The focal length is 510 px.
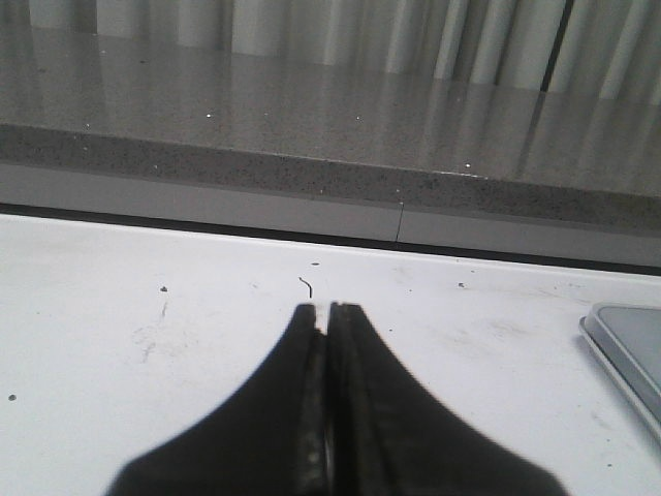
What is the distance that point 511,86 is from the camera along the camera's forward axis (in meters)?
1.162

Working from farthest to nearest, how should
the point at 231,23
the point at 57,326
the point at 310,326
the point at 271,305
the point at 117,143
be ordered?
the point at 231,23 > the point at 117,143 > the point at 271,305 > the point at 57,326 > the point at 310,326

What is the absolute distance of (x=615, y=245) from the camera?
56.5 centimetres

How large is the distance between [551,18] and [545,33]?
3.1 cm

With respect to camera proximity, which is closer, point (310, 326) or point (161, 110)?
point (310, 326)

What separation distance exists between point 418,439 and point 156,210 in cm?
51.4

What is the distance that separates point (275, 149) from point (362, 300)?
0.588 feet

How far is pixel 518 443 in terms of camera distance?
33.4cm

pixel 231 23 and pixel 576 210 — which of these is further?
pixel 231 23

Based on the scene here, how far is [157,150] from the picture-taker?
502mm

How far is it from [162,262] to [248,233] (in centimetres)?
10.7

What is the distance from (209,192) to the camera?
0.529 meters

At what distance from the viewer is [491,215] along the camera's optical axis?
543 mm

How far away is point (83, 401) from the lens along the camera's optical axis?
1.057 ft

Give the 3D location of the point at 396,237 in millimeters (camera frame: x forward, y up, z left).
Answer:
(560, -13, -72)

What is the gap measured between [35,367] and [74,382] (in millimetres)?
32

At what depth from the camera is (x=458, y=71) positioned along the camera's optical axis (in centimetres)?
115.1

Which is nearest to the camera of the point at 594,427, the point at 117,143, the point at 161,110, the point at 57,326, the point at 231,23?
the point at 594,427

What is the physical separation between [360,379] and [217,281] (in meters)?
0.391

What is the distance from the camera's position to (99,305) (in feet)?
1.346

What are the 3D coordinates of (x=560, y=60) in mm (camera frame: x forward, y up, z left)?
(1119, 360, -501)

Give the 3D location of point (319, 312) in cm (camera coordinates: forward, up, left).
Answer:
(43.8, -7.6, 1.0)

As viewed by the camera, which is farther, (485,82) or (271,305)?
(485,82)
